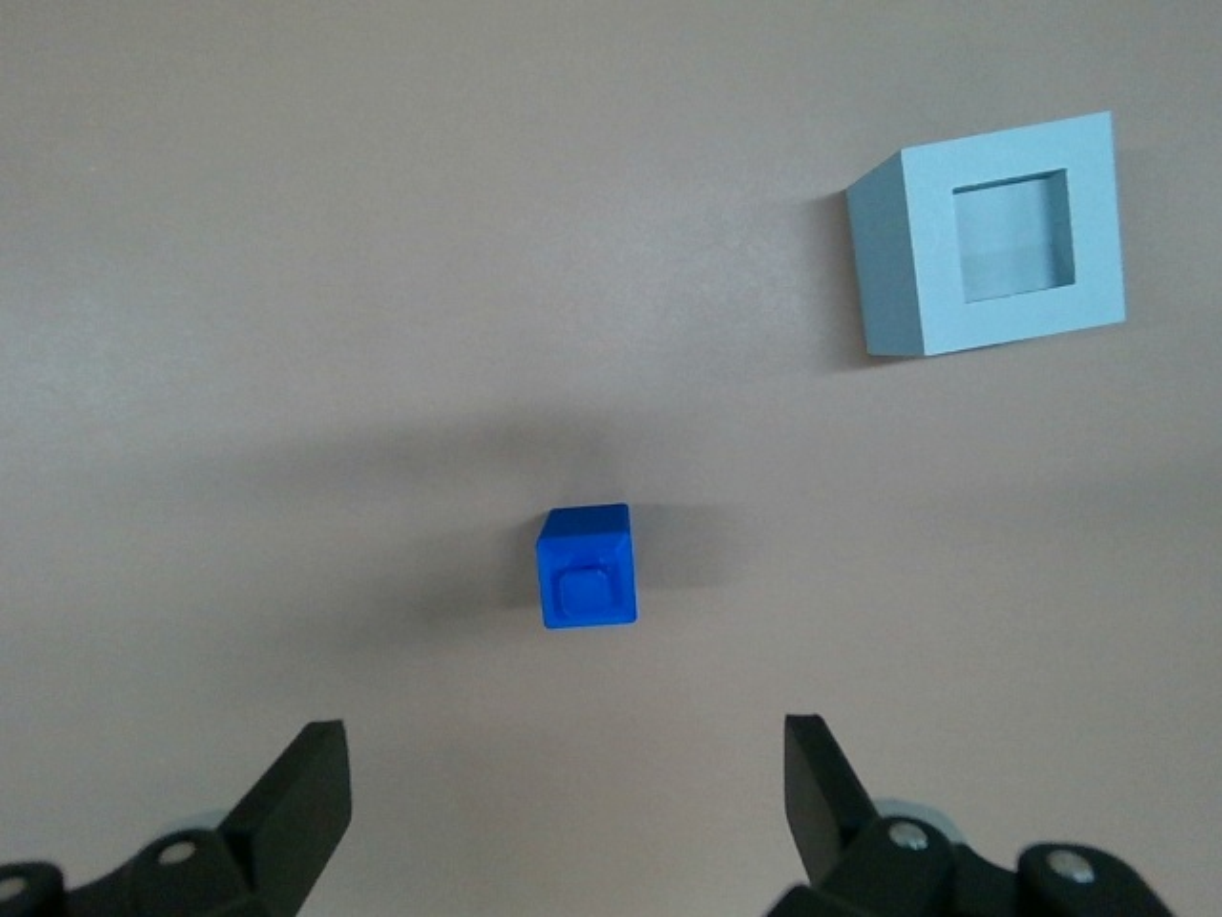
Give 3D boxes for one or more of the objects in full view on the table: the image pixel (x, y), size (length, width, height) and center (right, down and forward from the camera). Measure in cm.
light blue square block: [1005, 235], [9.7, 8.9, 7.9], [17.5, -10.2, 35.7] cm
blue cube: [585, 558], [4.9, 4.5, 7.5], [-1.1, 5.2, 38.3] cm

